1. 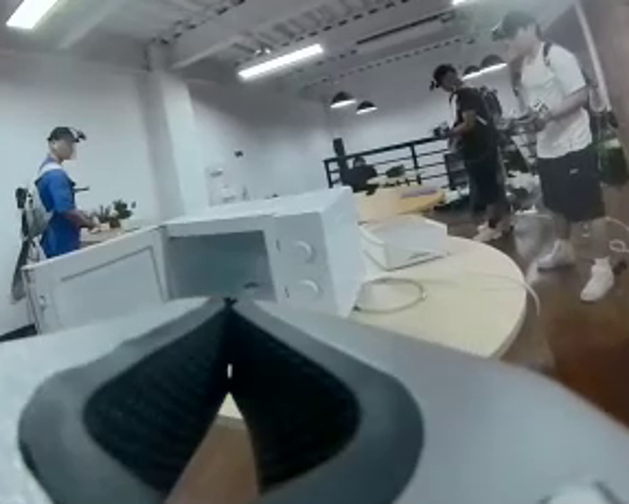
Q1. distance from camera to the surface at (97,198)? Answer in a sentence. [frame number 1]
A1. It's roughly 2.85 meters from the lens.

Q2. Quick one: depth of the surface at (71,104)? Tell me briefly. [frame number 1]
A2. Around 2.41 meters.

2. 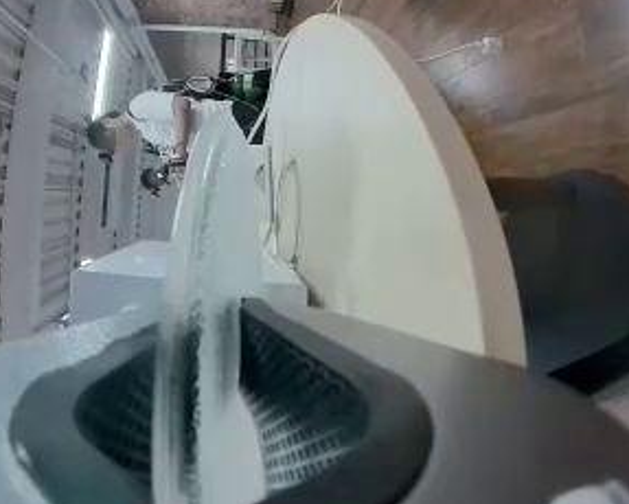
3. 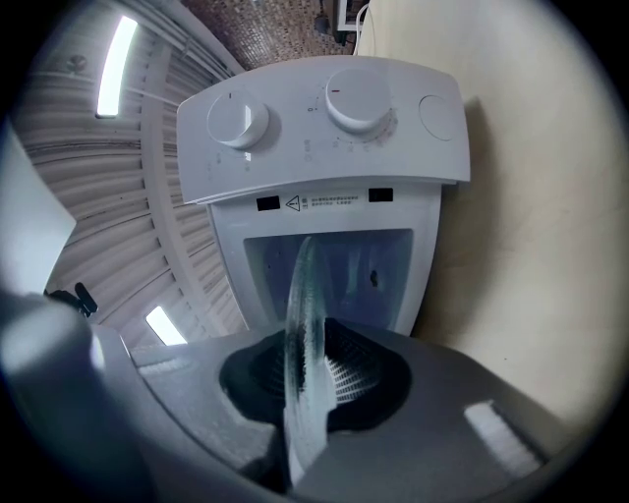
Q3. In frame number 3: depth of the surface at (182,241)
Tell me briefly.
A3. About 1.37 meters.

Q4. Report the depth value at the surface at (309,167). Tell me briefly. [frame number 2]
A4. Depth: 0.39 meters.

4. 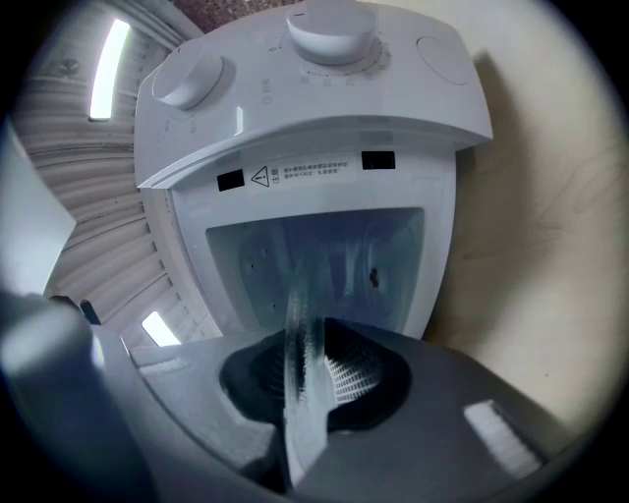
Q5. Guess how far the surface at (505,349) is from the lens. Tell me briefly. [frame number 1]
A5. 0.54 meters from the camera.

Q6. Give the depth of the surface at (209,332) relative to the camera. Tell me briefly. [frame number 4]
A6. 1.76 meters.

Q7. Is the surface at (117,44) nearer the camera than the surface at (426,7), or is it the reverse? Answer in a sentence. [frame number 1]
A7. The surface at (117,44) is nearer.

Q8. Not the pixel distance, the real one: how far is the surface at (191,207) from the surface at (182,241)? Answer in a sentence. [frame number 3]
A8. It comes to 0.69 meters.

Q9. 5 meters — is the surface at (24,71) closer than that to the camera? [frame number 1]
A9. yep

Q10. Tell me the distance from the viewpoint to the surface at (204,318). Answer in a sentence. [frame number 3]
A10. I'd estimate 1.82 meters.

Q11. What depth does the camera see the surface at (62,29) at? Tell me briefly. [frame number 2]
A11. Somewhere near 2.05 meters.

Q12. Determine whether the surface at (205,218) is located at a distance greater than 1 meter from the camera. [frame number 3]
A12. yep

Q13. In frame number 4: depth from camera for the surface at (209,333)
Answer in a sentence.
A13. The surface at (209,333) sits about 1.77 meters away.

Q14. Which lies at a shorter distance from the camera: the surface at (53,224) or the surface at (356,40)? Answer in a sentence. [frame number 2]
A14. The surface at (356,40) is in front.

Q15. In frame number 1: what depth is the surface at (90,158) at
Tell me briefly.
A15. Roughly 2.72 meters from the viewpoint.

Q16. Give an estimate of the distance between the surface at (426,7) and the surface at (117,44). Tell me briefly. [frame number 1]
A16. 4.08 meters

